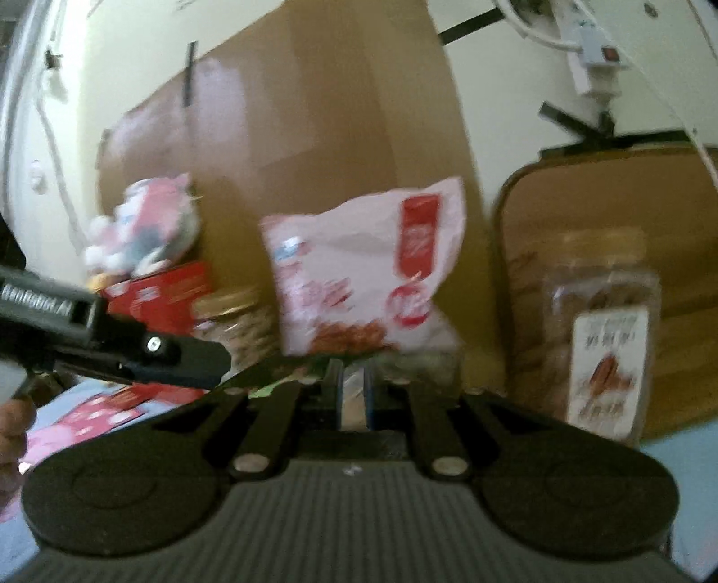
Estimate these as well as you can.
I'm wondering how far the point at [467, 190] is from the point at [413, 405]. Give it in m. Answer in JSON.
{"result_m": 0.30}
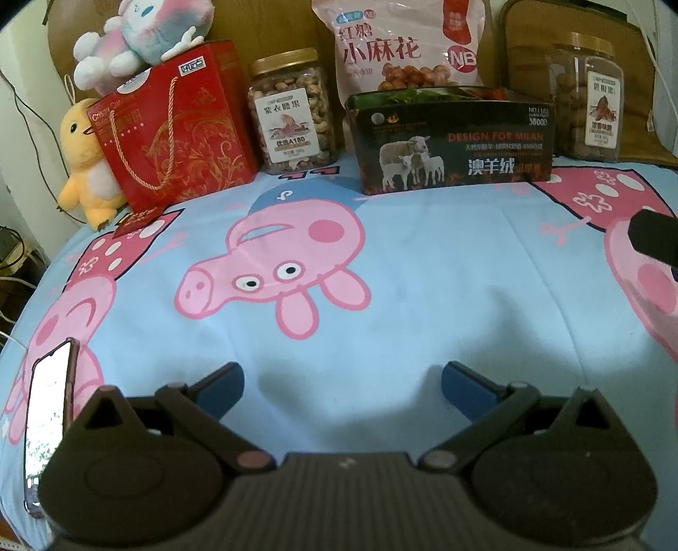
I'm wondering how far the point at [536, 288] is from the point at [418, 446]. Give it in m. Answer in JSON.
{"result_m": 0.12}
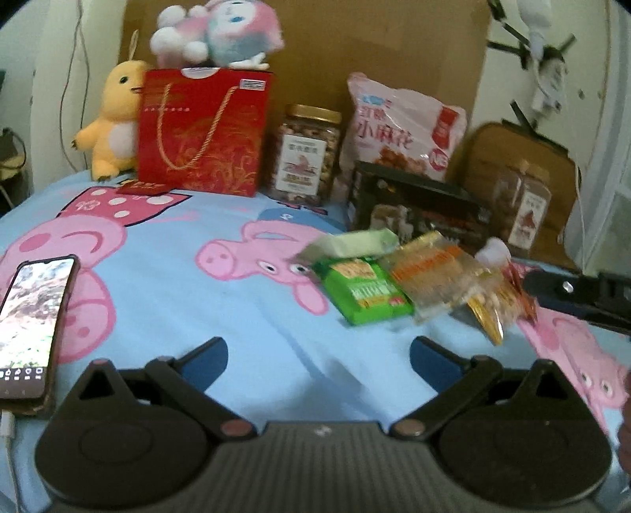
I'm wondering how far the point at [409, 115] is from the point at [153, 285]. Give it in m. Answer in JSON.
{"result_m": 0.45}
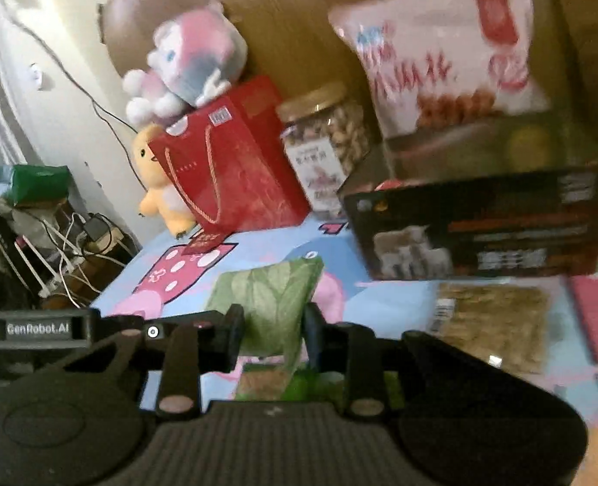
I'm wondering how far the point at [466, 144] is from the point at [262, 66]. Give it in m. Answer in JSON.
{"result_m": 0.33}
